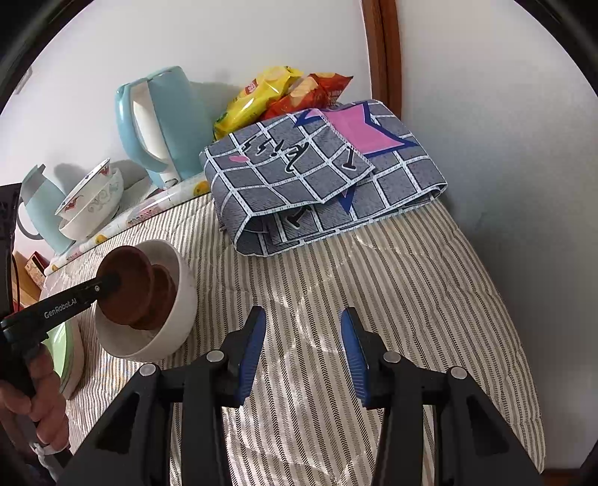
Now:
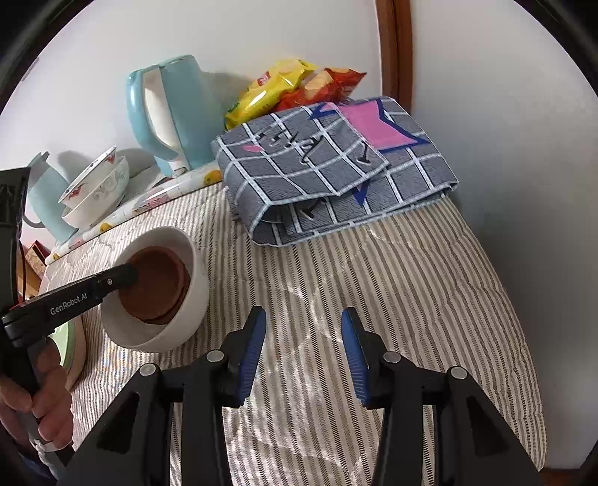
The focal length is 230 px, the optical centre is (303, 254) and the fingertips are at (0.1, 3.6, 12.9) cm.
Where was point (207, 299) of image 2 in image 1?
[196, 309]
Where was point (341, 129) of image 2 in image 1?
[326, 135]
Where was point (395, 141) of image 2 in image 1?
[381, 145]
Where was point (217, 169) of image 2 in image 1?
[205, 181]
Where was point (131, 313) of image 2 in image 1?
[121, 320]
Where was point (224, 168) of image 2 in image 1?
[210, 179]
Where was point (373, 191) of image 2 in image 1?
[359, 197]
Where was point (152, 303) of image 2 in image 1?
[143, 314]
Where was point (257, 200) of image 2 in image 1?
[240, 211]
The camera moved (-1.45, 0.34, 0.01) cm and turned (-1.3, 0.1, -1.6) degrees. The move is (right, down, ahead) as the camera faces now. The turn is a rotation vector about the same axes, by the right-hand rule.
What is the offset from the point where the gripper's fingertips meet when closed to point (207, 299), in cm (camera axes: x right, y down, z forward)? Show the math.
In image 1: (196, 309)
Lens distortion: too large to triangulate
Depth by eye ≈ 18.4 cm
Right of the camera ≈ -8.3 cm
Down from the camera ≈ 3.9 cm
Offset = (right, down, depth) - fingertips = (-8.3, 3.9, 18.4) - (0.1, 3.6, 12.9) = (-8.4, 0.3, 5.5) cm
Is that point where the fingertips would close? no
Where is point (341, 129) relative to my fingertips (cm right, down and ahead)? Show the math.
In image 1: (326, 135)
Lens distortion: too large to triangulate
Depth by eye ≈ 24.8 cm
Right of the camera ≈ 4.6 cm
Down from the camera ≈ -15.3 cm
Offset = (right, down, depth) - fingertips = (4.6, -15.3, 24.8) - (0.1, 3.6, 12.9) = (4.5, -18.9, 11.9) cm
Is that point where the fingertips would close? no
